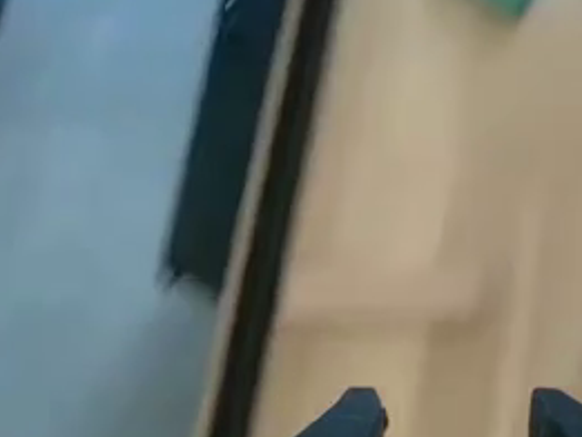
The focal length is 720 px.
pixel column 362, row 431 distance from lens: 8.4 cm
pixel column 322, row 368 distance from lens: 44.2 cm
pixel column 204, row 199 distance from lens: 93.6 cm
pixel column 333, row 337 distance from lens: 44.6 cm
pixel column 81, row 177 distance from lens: 164.2 cm
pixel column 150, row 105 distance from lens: 164.6 cm
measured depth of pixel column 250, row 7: 100.8 cm
